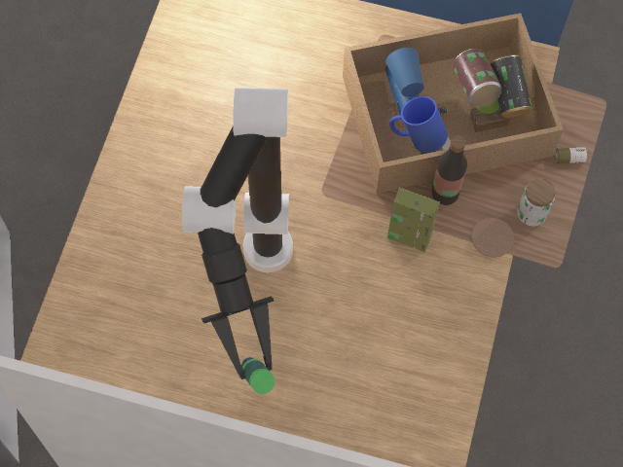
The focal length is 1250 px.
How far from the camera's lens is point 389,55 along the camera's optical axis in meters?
2.674

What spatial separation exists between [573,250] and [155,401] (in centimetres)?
162.8

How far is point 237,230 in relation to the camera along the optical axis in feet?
8.711

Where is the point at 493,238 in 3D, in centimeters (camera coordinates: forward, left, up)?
(265.0, -38.6, -1.1)

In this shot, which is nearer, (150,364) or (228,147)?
(228,147)

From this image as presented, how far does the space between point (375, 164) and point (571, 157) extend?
0.437 m

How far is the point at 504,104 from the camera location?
2.649 metres

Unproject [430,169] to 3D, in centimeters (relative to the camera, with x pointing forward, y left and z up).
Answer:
(265.2, -25.3, 13.5)

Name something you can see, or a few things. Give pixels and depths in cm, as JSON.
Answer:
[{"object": "can", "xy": [477, 78], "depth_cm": 262.2}, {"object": "jar", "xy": [535, 202], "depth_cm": 256.9}]

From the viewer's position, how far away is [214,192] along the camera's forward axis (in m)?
2.107

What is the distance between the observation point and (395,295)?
102.34 inches

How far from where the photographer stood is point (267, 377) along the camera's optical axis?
7.097ft

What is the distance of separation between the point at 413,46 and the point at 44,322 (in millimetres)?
992

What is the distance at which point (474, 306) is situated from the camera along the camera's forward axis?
2591mm

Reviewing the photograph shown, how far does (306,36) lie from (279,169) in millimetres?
699

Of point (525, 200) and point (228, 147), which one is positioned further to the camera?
point (525, 200)

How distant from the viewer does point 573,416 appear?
10.975 ft

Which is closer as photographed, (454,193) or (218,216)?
(218,216)
